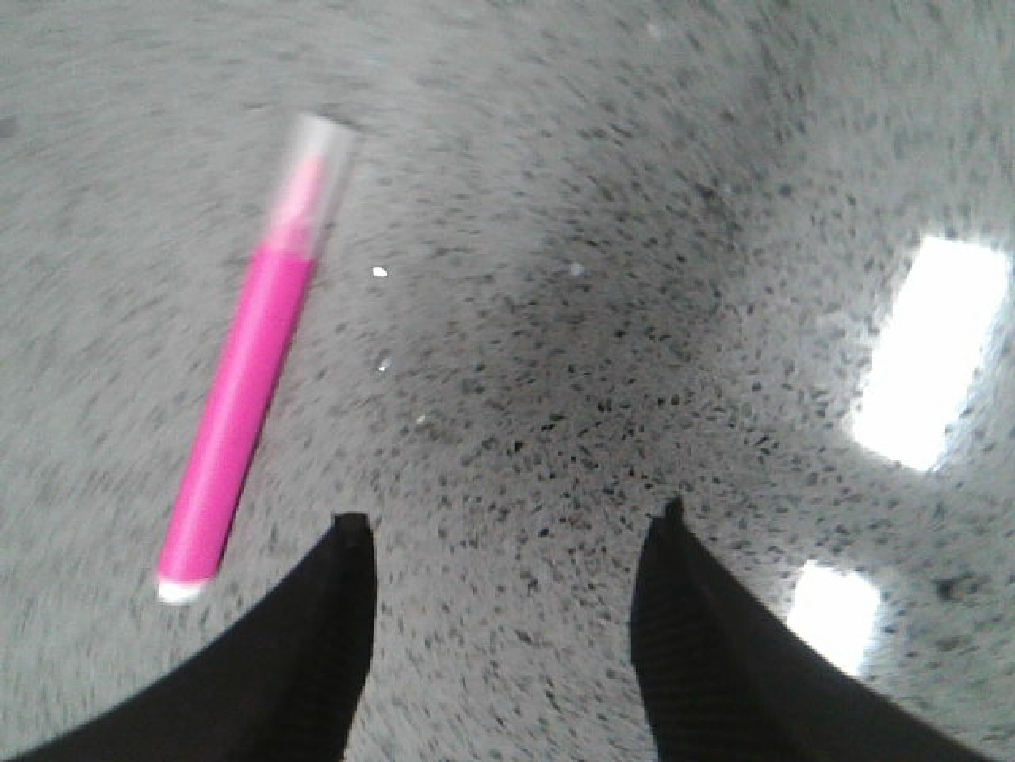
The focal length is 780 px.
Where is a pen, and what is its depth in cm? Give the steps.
Position in the image: (314, 170)
Edges: (171, 604), (330, 121)
Apparent size = √((330 − 171)² + (604 − 121)²) = 508 px
True size ≈ 14.8 cm
Depth = focal length × true size ÷ apparent size = 780 × 14.8 ÷ 508 = 22.7 cm
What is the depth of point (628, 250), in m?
0.184
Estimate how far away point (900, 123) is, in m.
0.165
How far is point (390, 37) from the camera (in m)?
0.201
